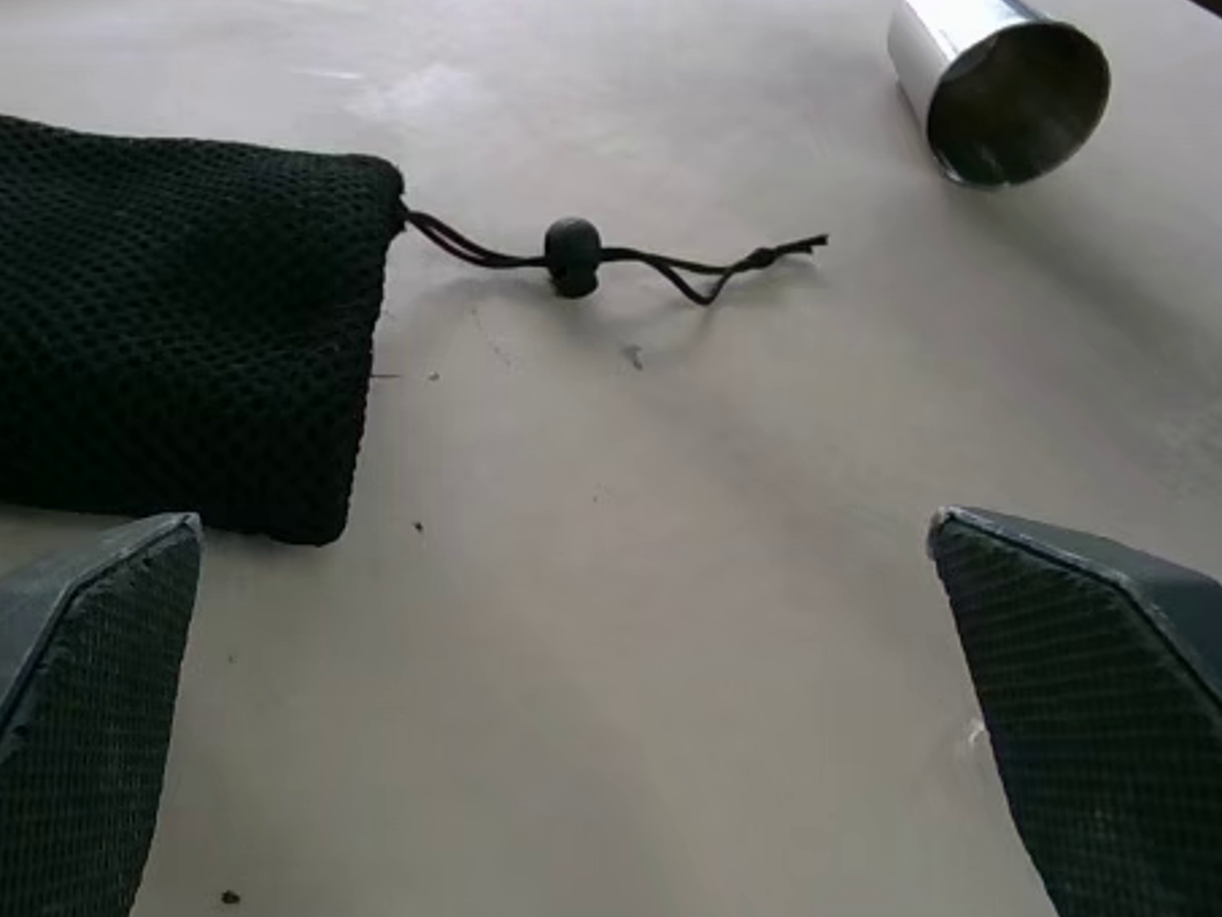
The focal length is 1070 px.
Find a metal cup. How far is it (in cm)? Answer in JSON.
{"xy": [1007, 84], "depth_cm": 37.1}
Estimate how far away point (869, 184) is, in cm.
33.9
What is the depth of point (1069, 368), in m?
0.295
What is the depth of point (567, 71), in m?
0.338
